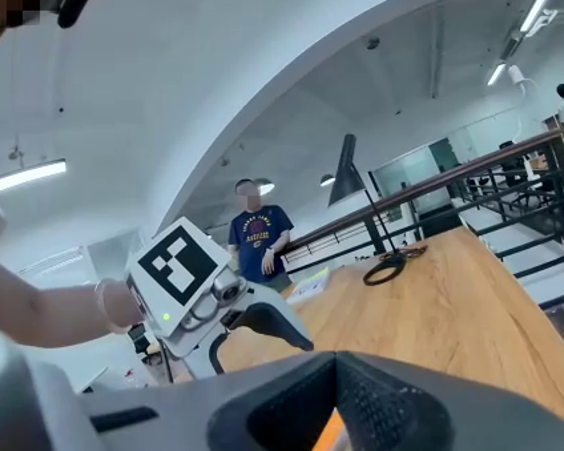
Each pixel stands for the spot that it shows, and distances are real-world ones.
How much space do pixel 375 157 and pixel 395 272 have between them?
21.490 ft

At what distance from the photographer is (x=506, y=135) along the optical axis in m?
3.240

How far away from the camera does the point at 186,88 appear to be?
2.101m

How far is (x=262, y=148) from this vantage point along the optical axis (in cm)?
501.5

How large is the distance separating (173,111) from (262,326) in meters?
2.920

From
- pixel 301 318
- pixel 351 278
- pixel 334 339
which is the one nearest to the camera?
pixel 334 339

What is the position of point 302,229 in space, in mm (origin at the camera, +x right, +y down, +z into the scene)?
(726, 136, 7198)

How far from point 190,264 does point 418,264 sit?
625 millimetres

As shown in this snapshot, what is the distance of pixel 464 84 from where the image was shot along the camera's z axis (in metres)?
3.569

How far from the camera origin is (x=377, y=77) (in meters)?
3.666

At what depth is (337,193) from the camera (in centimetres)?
62.8

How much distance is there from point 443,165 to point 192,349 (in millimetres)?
7662

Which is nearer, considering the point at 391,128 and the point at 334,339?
the point at 334,339

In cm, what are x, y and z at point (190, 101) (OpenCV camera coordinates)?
(-104.0, -134.8, 207.6)

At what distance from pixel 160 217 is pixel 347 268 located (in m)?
2.988

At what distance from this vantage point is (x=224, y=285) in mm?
186

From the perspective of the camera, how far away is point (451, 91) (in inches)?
158.03

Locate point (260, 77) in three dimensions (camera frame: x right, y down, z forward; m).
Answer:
(-0.216, -1.133, 1.433)

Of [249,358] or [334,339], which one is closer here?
[334,339]

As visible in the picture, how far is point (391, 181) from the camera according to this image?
6494mm

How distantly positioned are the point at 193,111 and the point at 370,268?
232.5 cm

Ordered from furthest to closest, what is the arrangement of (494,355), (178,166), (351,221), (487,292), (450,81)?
(450,81) → (178,166) → (351,221) → (487,292) → (494,355)

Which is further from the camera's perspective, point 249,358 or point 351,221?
point 351,221
